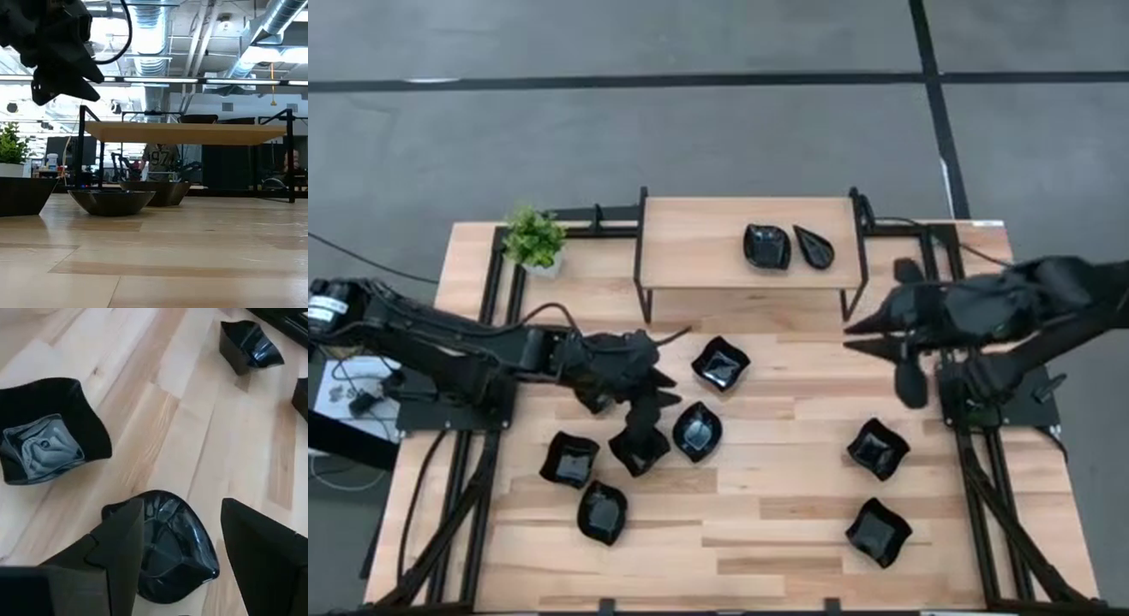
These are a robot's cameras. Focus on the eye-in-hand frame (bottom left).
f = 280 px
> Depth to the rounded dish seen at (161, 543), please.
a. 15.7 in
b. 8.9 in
b
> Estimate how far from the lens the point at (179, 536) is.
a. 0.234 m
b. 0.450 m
a
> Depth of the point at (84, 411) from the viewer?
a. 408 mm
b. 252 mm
b
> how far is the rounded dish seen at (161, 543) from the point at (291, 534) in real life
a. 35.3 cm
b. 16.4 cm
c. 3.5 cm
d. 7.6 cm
b
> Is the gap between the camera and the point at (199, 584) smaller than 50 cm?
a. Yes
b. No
a
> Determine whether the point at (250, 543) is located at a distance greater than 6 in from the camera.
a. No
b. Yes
a
